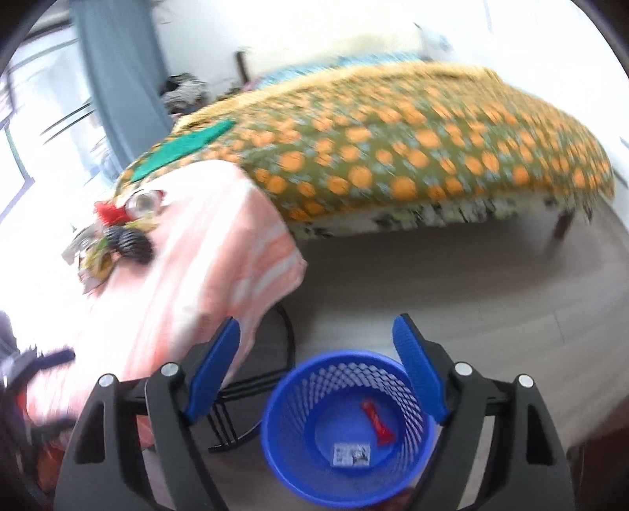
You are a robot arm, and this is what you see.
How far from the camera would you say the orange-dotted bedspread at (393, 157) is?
43.1 centimeters.
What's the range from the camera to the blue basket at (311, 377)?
37.6 centimeters.
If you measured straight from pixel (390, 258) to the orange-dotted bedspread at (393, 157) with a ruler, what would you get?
40.1 centimeters.
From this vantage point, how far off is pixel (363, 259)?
79.2 centimeters.
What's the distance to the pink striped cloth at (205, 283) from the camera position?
22.3 centimeters.
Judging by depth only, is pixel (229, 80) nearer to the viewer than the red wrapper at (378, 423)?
No.
